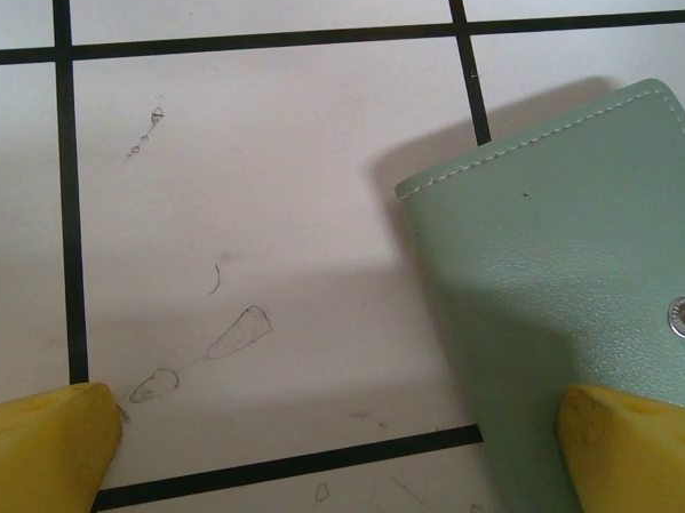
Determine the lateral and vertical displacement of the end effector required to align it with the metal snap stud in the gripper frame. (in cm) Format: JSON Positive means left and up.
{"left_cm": -7.4, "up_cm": 1.5}
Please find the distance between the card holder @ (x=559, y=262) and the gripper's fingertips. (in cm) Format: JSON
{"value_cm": 5.7}
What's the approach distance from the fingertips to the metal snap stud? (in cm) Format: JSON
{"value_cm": 1.0}
